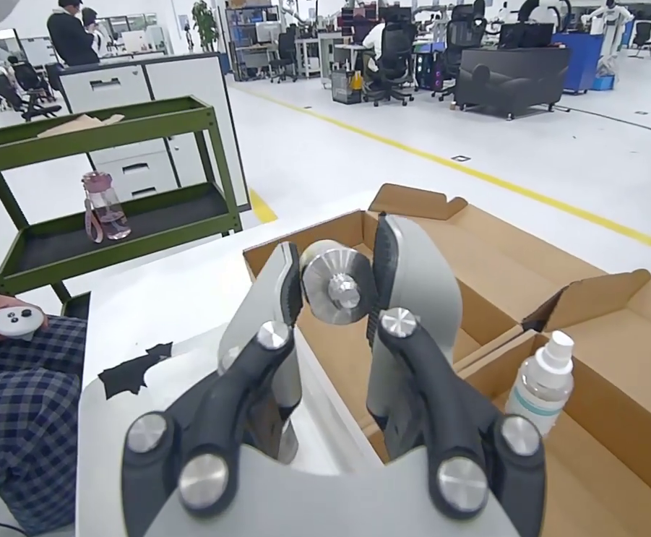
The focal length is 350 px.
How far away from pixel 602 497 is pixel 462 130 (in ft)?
11.207

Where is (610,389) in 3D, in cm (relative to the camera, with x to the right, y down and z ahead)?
(25.0, 10.8, 28.4)

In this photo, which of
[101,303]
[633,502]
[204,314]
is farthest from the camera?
[101,303]

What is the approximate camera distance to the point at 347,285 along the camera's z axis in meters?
0.114

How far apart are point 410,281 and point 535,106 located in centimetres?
462.5

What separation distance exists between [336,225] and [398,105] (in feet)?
13.771

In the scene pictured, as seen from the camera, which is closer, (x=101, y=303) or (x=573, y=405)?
(x=573, y=405)

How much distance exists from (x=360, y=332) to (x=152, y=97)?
5.570 ft

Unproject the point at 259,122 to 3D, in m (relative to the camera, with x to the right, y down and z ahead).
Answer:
(-0.781, -1.651, 3.868)

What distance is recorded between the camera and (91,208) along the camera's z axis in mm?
1066

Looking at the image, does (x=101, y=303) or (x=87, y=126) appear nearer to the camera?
(x=101, y=303)

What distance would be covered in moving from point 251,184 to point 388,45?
9.014ft

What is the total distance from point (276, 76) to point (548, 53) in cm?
423.8

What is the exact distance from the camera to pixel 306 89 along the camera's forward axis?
5296 millimetres

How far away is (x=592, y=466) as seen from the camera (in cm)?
29.3

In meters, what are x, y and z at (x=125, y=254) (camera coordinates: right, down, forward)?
(-0.572, -0.040, 1.001)

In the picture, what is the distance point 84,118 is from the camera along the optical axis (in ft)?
3.205

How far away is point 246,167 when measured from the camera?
2.736 metres

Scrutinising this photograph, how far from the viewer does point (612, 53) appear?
432.7 centimetres

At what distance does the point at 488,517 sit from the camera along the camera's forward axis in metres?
0.055

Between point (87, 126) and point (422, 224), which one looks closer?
point (422, 224)

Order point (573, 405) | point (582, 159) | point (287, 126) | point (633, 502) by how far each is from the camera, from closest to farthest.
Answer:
point (633, 502) < point (573, 405) < point (582, 159) < point (287, 126)

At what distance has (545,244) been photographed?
1.804 ft
